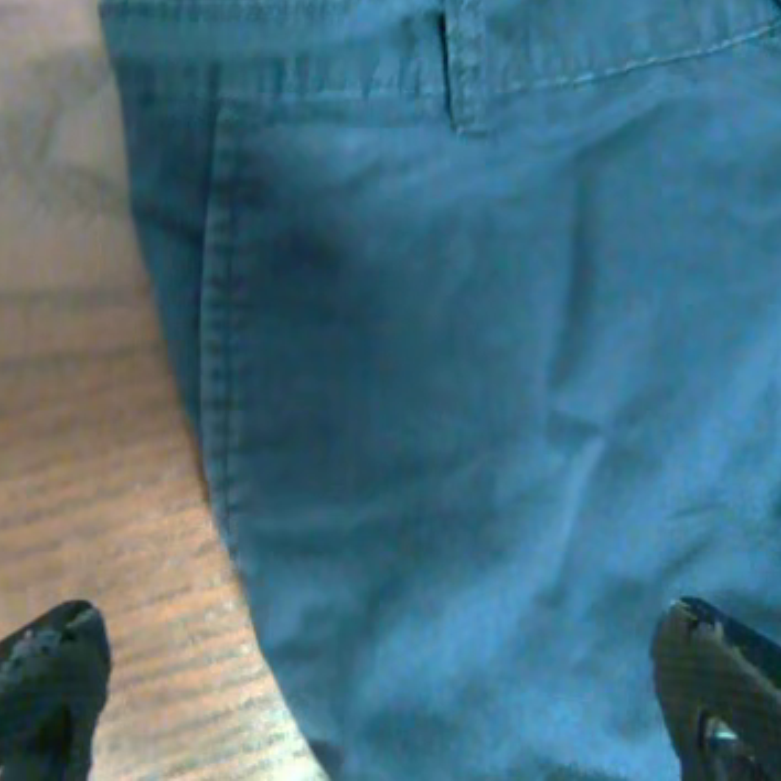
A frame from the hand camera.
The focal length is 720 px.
### Q: lateral offset of the shorts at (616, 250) from the end effector's fingertips. Tell me briefly.
Should be 0.066 meters right.

### would 0.22 meters of forward travel leave the gripper short of the shorts
True or false?
False.

### Up or down, going by the wrist camera, to point the end effector at the shorts? Tell me briefly.
Up.

